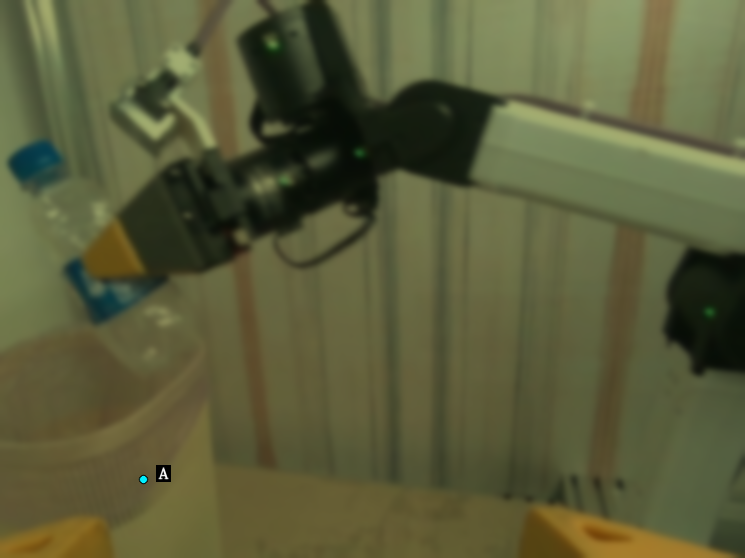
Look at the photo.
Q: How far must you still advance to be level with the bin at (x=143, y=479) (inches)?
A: Approx. 12.3 in.
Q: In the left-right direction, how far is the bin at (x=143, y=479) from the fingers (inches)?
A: Left by 5.8 in.
